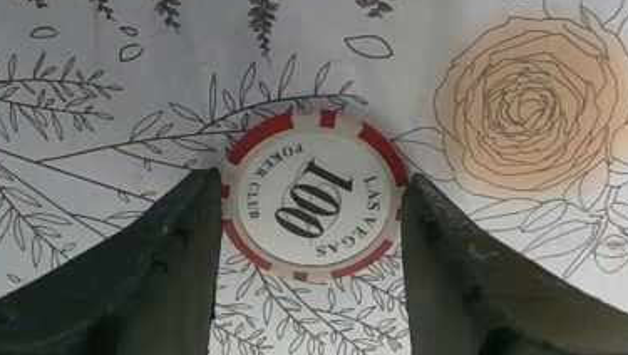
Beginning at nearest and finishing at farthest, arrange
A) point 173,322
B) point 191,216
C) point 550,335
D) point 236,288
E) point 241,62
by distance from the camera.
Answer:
point 550,335
point 173,322
point 191,216
point 241,62
point 236,288

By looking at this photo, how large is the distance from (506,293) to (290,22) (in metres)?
0.07

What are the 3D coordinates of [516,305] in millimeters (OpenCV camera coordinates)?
(22, 14, 82)

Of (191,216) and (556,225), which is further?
(556,225)

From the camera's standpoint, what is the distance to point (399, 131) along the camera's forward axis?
14.7 centimetres

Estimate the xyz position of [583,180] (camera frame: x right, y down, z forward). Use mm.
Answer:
(57, 0, 153)

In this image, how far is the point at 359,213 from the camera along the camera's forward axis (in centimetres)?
15.5

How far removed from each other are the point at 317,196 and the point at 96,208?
47 mm

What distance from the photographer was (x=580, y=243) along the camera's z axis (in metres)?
0.16

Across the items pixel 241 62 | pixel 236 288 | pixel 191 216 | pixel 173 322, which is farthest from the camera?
pixel 236 288

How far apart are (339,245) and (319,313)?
0.02 meters

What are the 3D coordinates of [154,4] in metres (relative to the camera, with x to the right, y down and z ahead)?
(-0.030, -0.033, 0.134)

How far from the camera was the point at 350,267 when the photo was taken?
0.16m

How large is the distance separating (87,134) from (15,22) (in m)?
0.03

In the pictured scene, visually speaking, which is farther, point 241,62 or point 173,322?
point 241,62

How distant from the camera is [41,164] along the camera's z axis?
151mm

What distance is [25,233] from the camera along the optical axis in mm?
159

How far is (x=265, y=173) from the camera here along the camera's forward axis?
0.15 meters

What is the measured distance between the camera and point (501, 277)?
9.1 centimetres

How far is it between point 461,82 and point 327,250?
0.05 m

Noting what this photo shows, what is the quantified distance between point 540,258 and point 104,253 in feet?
0.33

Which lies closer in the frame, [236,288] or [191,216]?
[191,216]

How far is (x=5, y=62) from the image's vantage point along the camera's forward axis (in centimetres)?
14.0
